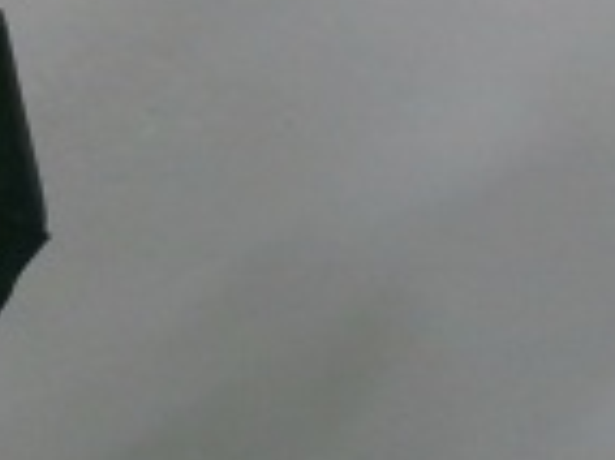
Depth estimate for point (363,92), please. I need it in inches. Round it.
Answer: About 7 in.
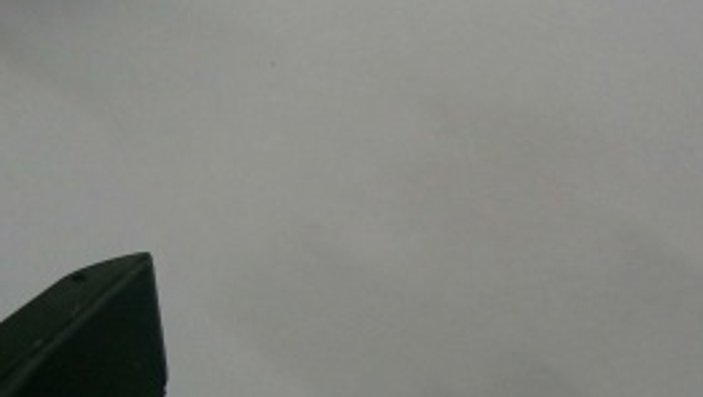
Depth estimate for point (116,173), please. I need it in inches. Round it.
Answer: About 9 in.
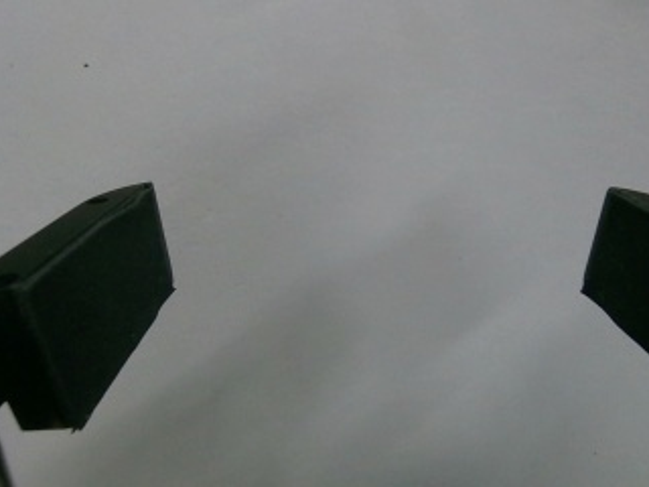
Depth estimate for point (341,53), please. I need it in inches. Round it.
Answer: About 8 in.
